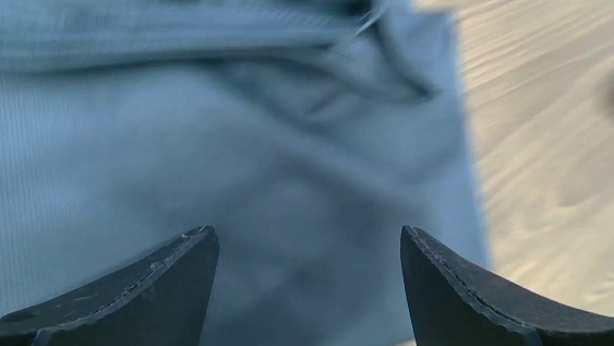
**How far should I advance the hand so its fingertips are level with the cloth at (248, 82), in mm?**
50

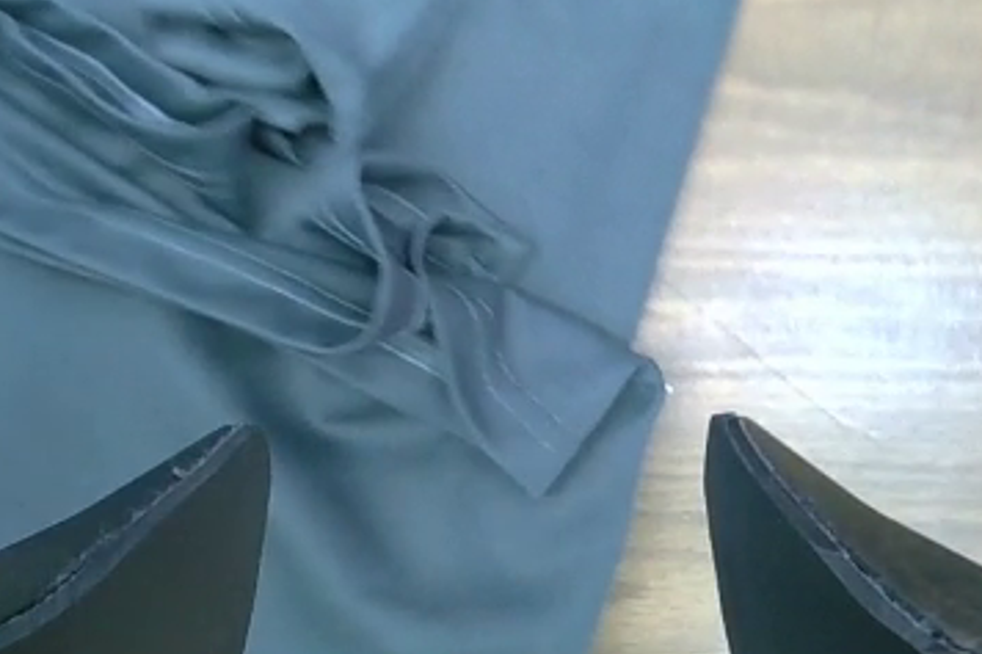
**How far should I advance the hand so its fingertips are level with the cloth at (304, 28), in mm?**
167

